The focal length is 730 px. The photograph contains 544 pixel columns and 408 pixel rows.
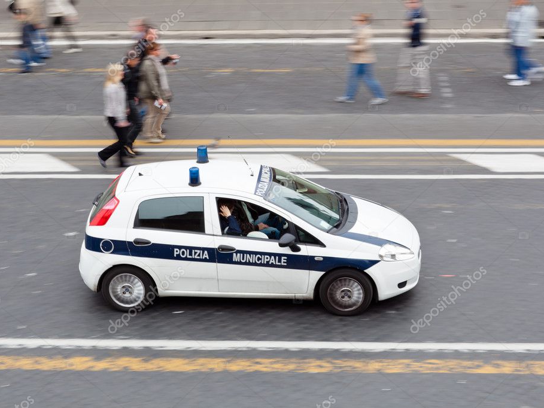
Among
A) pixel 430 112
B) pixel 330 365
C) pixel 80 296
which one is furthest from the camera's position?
pixel 430 112

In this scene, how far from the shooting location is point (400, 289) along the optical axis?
26.9ft

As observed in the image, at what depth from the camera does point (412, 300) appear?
338 inches

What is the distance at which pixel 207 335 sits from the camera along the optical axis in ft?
25.9

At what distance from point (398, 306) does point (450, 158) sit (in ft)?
17.3

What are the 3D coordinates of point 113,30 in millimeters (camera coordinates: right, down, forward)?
(-4609, -5052, 21100)

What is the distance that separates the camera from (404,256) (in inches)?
323

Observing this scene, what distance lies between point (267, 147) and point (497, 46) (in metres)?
8.80

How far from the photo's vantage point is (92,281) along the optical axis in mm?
8247

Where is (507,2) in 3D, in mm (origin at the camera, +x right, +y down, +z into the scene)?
(7170, -6142, 22191)

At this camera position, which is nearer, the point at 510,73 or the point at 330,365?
the point at 330,365

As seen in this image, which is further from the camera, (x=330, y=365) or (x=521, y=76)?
(x=521, y=76)

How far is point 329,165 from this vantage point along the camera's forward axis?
12869 mm

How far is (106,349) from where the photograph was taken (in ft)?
25.2

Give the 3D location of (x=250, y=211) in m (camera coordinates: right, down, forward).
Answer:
(-0.24, 0.08, 8.26)

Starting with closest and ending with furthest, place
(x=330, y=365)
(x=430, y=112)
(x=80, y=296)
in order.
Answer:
(x=330, y=365)
(x=80, y=296)
(x=430, y=112)

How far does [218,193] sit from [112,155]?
537 cm

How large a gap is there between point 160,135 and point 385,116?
4614 millimetres

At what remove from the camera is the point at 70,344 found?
25.5ft

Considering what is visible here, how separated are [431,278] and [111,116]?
245 inches

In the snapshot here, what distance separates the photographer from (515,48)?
16.2 metres

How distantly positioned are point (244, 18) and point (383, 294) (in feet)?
49.7

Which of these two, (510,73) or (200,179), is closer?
(200,179)
